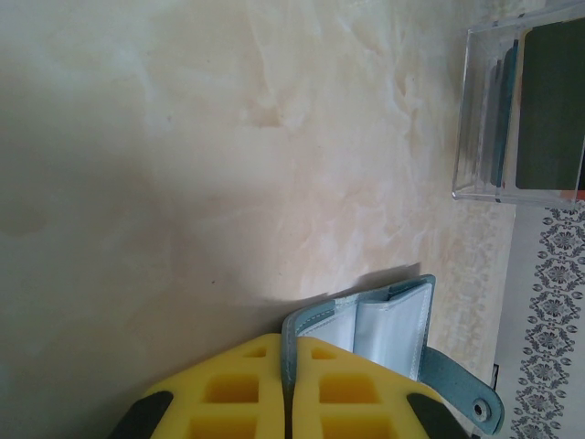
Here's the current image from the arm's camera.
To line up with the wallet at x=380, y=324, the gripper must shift right.
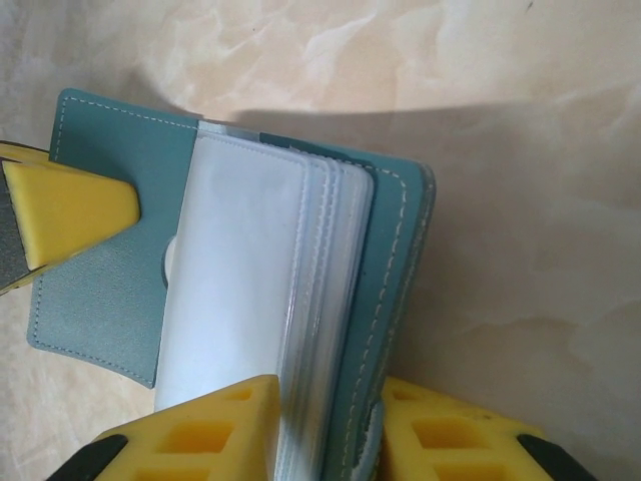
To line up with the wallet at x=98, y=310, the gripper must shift left.
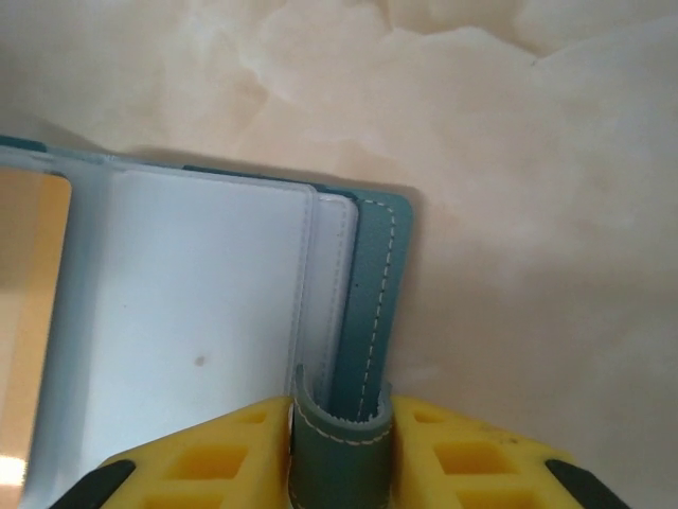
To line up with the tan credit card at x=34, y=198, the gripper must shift left.
